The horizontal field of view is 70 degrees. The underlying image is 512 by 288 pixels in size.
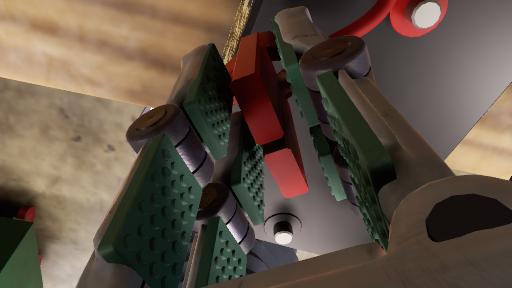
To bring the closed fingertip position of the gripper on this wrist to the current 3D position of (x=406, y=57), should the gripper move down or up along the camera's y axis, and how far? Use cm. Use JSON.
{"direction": "up", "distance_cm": 4.1}

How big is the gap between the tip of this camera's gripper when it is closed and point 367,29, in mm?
61

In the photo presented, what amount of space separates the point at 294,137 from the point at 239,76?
43 mm

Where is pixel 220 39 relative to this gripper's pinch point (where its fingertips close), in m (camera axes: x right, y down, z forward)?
(-0.043, -0.102, 0.269)

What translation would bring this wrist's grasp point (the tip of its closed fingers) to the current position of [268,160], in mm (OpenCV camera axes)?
(-1, 17, -13)

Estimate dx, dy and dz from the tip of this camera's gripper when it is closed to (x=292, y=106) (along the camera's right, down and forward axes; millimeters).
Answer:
(20, -13, 112)

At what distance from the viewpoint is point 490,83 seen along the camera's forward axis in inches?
9.14

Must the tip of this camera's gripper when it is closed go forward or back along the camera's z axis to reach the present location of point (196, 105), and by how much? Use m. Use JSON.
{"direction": "back", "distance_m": 0.033}

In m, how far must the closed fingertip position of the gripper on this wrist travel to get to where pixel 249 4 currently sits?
0.15

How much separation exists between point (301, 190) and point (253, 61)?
4.7 centimetres

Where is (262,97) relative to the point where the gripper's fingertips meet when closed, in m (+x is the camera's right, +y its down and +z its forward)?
(-0.003, -0.001, -0.024)

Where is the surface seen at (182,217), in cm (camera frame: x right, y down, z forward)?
(-1.7, 1.7, 8.2)

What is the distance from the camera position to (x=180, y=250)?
0.08m

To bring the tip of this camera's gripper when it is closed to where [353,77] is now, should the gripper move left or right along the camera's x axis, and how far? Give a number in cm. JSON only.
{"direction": "right", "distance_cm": 1.7}

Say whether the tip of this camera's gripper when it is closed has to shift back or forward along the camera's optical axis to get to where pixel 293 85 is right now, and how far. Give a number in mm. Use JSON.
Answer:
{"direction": "back", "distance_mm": 36}

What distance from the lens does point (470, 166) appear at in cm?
50.1

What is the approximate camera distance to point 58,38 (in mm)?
396

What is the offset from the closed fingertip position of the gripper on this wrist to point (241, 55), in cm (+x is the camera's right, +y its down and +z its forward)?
(-0.9, -1.8, -0.6)

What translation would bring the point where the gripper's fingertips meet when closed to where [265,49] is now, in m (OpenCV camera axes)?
(-0.001, -0.025, 0.014)

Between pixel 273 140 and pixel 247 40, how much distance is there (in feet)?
0.16
